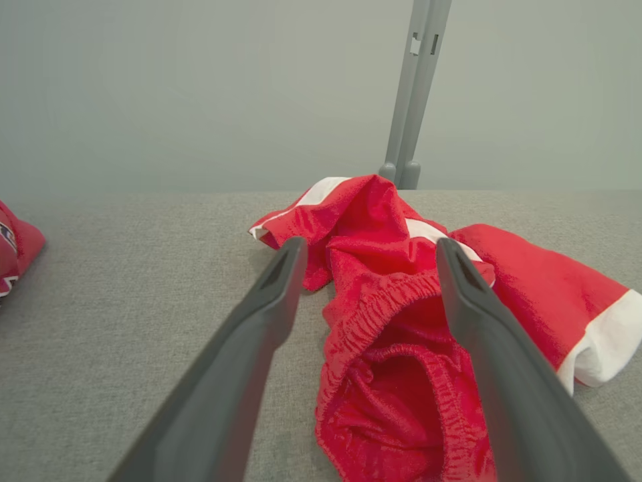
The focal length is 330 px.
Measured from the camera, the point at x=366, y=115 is 22.9 in away.
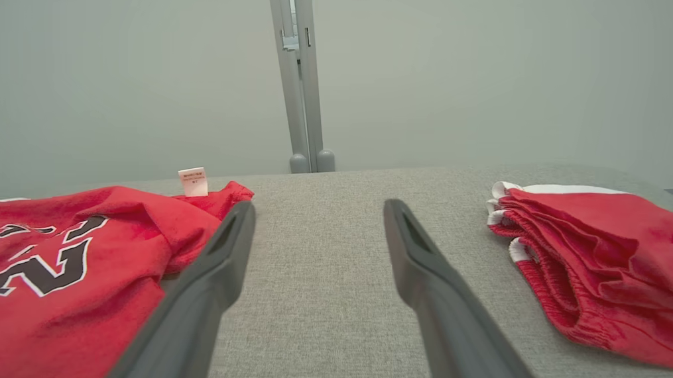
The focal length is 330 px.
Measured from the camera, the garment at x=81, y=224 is 9.4 in away.
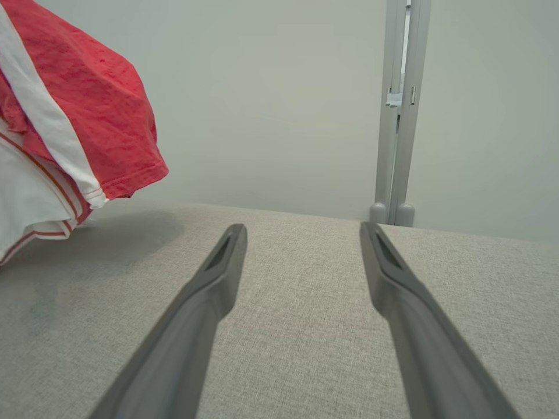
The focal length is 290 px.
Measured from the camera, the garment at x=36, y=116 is 9.2 in away.
